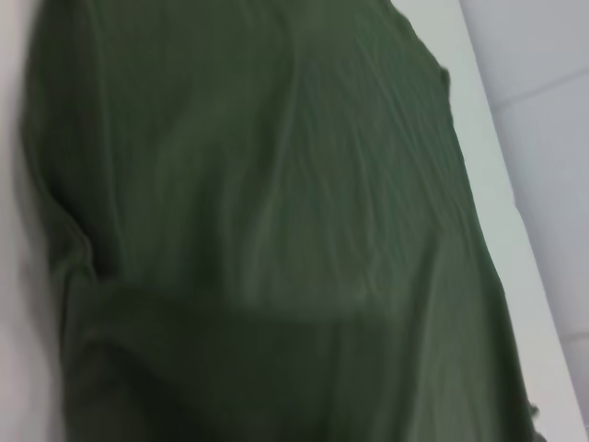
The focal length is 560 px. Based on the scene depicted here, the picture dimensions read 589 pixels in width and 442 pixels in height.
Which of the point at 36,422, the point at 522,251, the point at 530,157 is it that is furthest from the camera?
the point at 530,157

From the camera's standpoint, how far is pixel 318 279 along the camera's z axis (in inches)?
11.61

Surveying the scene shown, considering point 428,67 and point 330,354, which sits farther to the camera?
point 428,67

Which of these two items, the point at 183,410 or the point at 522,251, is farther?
the point at 522,251

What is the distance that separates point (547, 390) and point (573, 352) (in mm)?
202

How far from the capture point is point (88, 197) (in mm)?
177

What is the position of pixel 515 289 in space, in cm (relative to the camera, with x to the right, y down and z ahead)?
(26.5, 7.6, 66.0)

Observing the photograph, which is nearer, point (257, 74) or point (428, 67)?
point (257, 74)

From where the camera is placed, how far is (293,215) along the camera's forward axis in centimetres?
29.5

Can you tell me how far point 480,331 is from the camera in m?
0.482

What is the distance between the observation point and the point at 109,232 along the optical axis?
0.578 feet

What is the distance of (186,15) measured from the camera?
27.3 cm

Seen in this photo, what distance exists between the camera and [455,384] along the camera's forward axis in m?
0.394

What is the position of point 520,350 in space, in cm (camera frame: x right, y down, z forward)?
(24.1, 13.1, 58.8)

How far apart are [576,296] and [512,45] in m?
0.423

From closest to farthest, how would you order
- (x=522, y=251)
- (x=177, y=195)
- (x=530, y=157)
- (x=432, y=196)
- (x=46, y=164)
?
(x=46, y=164) → (x=177, y=195) → (x=432, y=196) → (x=522, y=251) → (x=530, y=157)

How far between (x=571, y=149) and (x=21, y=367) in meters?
0.872

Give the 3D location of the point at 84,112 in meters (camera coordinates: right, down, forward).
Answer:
(-0.067, -0.037, 0.187)

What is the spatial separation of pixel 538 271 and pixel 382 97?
0.502 m

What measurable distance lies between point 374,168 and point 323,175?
0.265ft

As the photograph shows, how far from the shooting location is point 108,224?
0.177 m

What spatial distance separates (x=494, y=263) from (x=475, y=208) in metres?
0.065

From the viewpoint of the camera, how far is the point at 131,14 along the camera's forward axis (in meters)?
0.238
